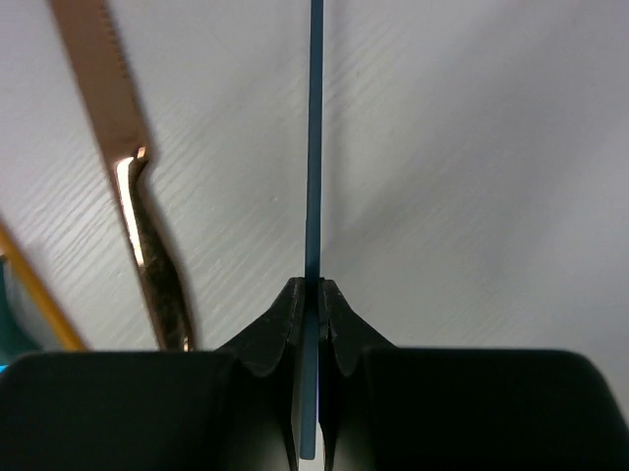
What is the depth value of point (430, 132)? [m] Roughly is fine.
Roughly 0.16 m.
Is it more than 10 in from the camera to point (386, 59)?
Nope
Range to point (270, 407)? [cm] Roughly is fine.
Around 7 cm.
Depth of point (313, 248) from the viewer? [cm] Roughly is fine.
Around 14 cm.
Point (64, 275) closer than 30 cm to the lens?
Yep
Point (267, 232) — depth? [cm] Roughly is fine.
Roughly 16 cm from the viewpoint.
